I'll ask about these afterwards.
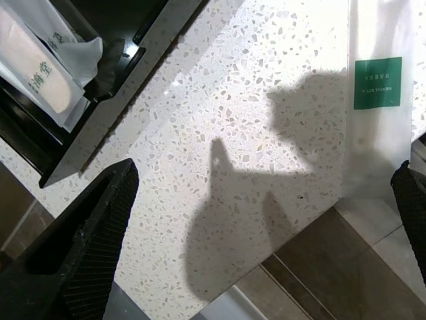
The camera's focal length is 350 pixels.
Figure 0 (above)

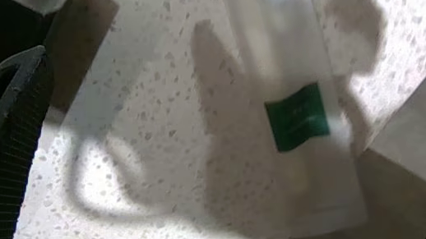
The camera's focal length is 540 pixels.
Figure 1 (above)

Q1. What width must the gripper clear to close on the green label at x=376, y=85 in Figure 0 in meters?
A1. That'd be about 0.027 meters.

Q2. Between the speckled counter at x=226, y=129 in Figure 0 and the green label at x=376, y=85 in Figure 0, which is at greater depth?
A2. The speckled counter, it's more distant.

